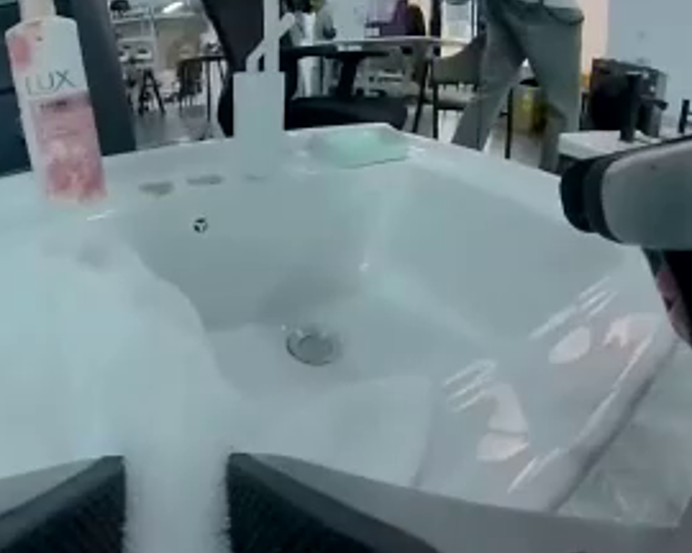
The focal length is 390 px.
### Tell me how far into the scene point column 62, row 157 sits, measured from the camera. Use centimeters. Roughly is fine. Digits only.
28

### Looking at this photo, is point column 180, row 183 or point column 111, row 57 farther from where the picture was taken?
point column 111, row 57

### Estimate the distance between the camera and point column 490, row 352. Use centimeters. Roughly is fine. Digits only.
44

### Which one is deeper in the image, point column 260, row 495 or point column 52, row 160?
point column 52, row 160

### Point column 413, row 349 — depth in centimeters? Roughly is fine. Digits only.
45

### Point column 180, row 183 from point column 413, row 349, distance in centimeters? Roughly is fine. Digits only.
31

